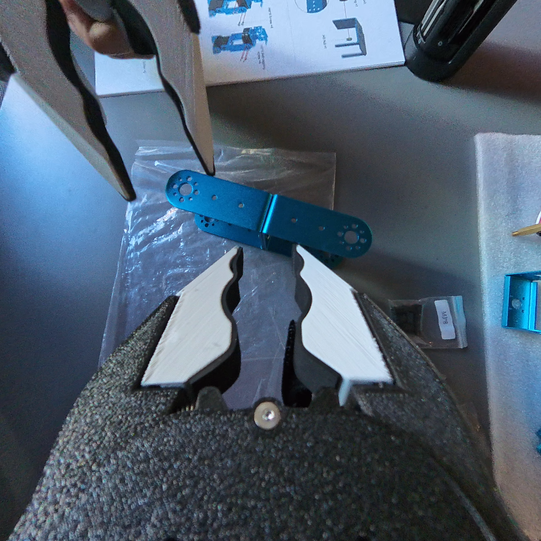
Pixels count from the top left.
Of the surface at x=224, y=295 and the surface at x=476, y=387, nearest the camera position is the surface at x=224, y=295.
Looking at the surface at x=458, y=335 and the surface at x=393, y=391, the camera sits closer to the surface at x=393, y=391.
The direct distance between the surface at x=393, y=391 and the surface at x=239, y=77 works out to 26.5 cm.
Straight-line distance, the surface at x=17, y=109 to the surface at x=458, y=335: 42.8 cm.
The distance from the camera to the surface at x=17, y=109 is 20.6 cm.
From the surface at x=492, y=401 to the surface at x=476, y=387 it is 1.5 cm.
